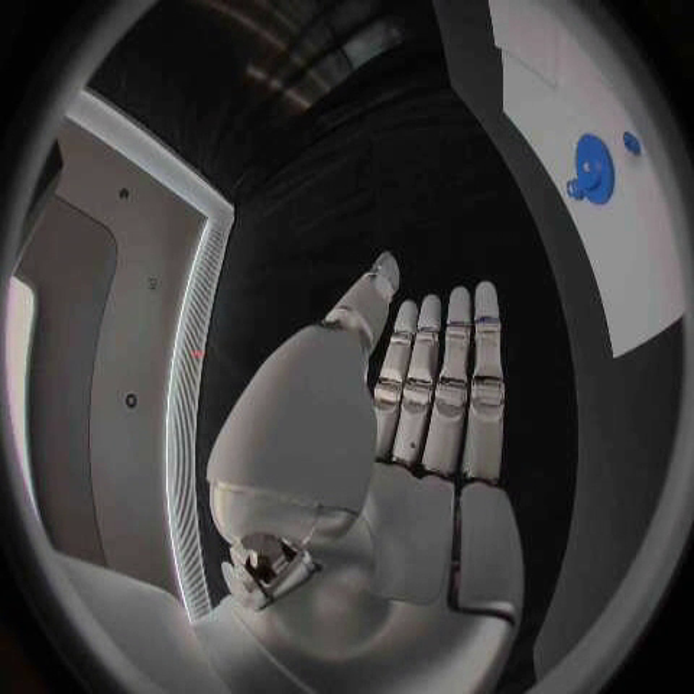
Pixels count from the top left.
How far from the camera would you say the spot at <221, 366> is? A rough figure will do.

99 centimeters

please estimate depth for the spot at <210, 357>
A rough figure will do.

109 centimeters

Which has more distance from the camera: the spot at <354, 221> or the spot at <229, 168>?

the spot at <229, 168>

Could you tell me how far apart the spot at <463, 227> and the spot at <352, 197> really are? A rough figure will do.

47 centimeters

